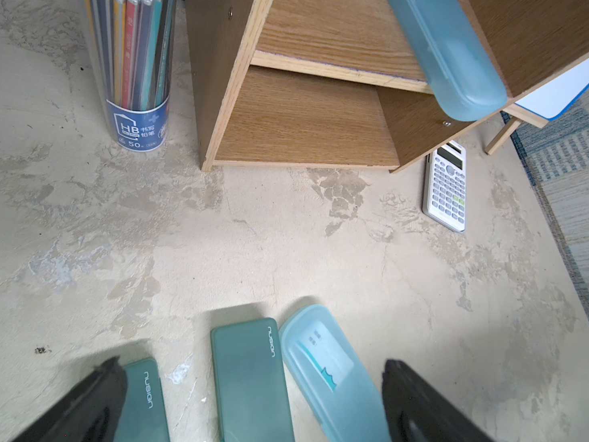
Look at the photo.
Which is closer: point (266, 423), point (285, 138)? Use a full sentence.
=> From the camera's viewpoint, the closer of point (266, 423) and point (285, 138) is point (266, 423).
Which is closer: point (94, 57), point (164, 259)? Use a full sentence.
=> From the camera's viewpoint, the closer of point (94, 57) and point (164, 259) is point (94, 57).
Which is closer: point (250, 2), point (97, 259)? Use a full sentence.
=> From the camera's viewpoint, the closer of point (250, 2) and point (97, 259) is point (250, 2).
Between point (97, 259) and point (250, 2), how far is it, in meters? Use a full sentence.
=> A string stretched from point (250, 2) to point (97, 259) would measure 0.248 meters.
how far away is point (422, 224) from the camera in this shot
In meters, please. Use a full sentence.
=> The distance between the lens and point (422, 224) is 0.468 meters.
